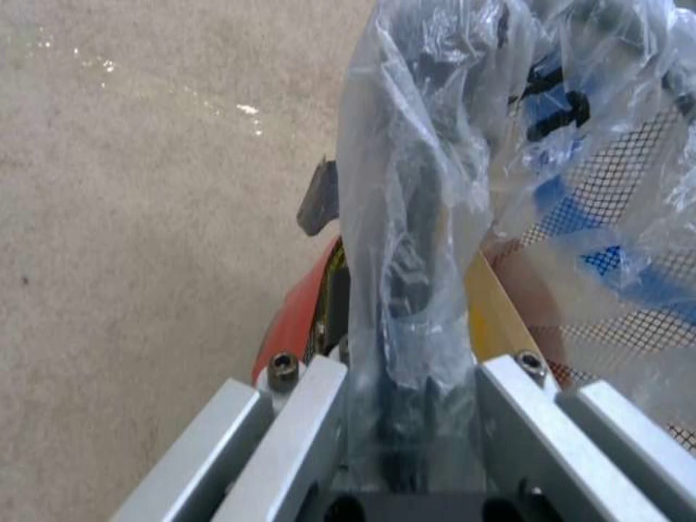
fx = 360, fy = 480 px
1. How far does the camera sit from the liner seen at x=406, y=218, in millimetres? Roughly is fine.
94
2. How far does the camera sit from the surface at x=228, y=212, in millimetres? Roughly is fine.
473
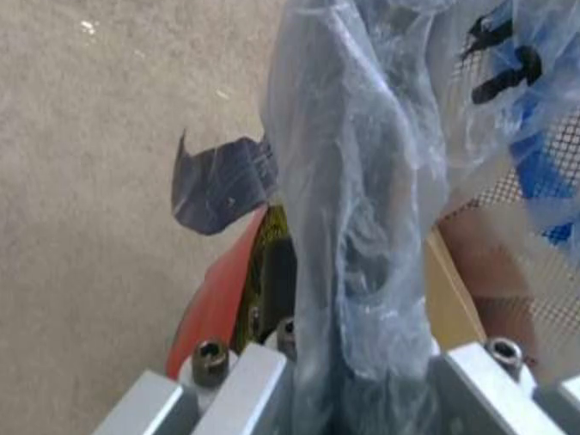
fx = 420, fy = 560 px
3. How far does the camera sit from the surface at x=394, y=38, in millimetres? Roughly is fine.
105
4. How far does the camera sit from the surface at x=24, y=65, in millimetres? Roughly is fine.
455
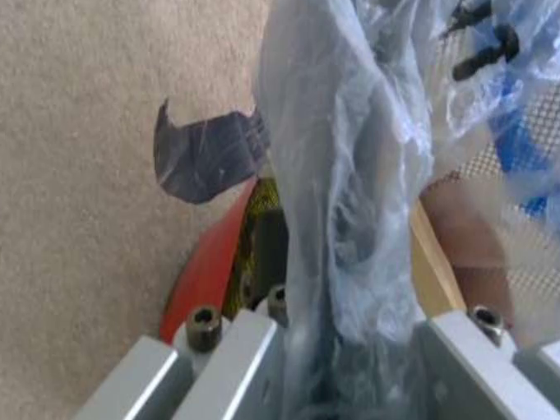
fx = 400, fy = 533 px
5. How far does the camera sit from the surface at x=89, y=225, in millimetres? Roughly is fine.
286
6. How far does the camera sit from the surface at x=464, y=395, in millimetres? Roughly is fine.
77
